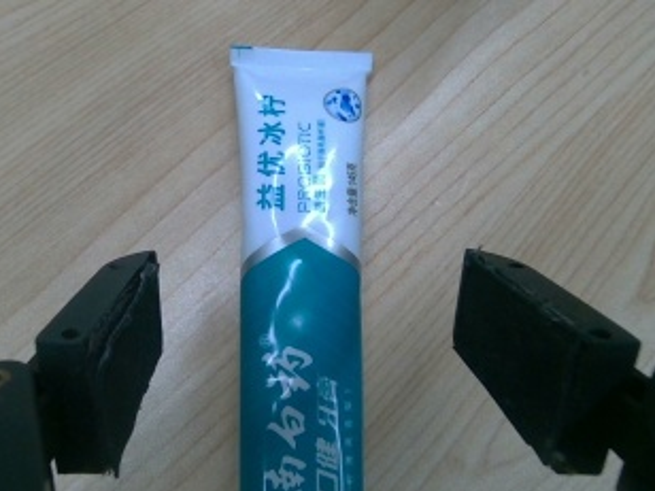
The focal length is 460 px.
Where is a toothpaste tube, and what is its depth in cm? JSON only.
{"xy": [298, 88], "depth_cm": 14.3}
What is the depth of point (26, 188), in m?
0.153
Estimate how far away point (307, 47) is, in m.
0.159
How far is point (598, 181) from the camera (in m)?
0.148
